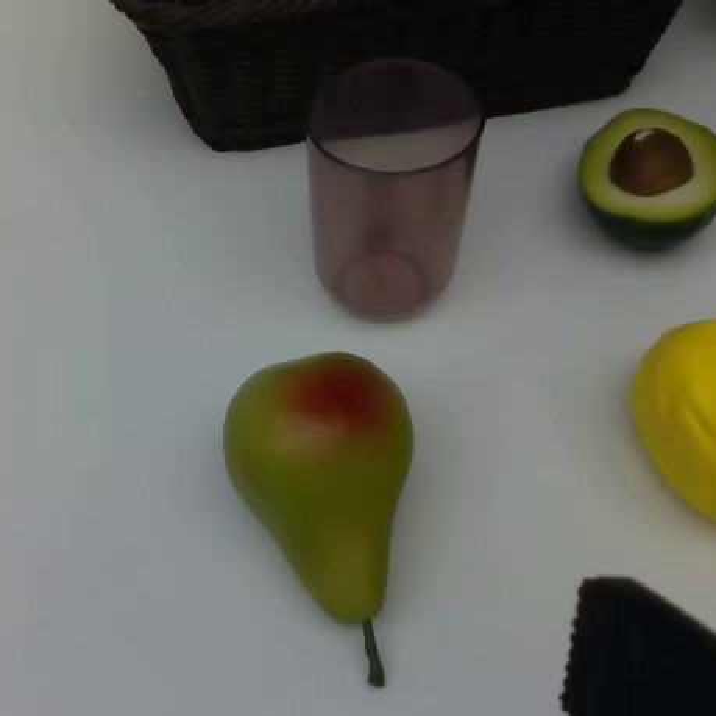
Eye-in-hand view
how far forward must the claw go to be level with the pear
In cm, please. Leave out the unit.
19.2
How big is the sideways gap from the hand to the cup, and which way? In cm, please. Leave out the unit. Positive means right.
5.3
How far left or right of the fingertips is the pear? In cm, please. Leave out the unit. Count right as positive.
2.3
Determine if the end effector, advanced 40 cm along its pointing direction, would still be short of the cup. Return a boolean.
false
